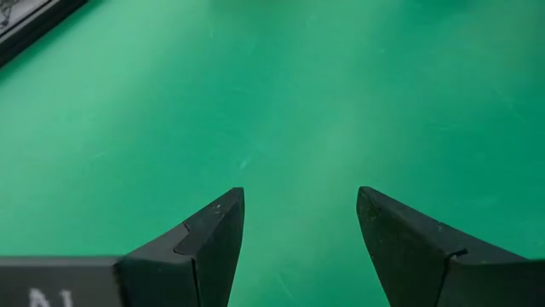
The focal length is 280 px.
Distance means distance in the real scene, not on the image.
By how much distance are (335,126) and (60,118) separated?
250 millimetres

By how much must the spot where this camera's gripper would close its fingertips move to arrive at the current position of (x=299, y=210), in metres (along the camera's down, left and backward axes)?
(0.019, -0.007, -0.083)

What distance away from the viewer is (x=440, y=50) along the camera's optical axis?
254 mm

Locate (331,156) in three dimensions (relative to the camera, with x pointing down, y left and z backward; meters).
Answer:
(0.000, -0.043, -0.211)

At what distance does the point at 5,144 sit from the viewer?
24.4 centimetres

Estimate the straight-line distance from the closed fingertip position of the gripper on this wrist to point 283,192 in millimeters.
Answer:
91

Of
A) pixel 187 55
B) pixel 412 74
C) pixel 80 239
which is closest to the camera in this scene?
pixel 80 239

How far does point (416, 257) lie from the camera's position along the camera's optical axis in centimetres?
6.9

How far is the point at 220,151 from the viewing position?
221mm

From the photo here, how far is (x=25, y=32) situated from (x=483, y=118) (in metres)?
0.467

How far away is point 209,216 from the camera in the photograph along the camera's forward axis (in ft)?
0.260

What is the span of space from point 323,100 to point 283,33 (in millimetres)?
95

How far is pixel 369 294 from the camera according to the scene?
16.5cm

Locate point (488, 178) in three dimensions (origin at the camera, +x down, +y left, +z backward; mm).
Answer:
(16, -152, -194)

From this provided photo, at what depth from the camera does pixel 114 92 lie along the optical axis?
10.31 inches

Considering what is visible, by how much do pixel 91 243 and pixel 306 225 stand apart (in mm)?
152

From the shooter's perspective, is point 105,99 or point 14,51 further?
point 14,51

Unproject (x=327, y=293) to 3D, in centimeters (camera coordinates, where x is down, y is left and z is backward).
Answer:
(8.4, -3.2, -16.7)

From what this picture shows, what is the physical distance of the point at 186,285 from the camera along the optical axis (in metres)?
0.055

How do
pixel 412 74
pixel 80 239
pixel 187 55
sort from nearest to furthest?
pixel 80 239, pixel 412 74, pixel 187 55

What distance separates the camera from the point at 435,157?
0.204m

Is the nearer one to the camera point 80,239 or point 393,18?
point 80,239

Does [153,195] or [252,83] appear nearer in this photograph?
[153,195]

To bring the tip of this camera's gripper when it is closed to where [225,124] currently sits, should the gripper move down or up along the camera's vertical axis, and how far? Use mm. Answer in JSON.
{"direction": "up", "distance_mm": 45}

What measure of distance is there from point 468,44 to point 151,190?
1.012ft

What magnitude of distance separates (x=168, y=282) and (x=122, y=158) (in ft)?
0.684

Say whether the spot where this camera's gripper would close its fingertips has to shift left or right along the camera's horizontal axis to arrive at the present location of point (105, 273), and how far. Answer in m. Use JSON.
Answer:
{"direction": "left", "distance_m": 0.032}
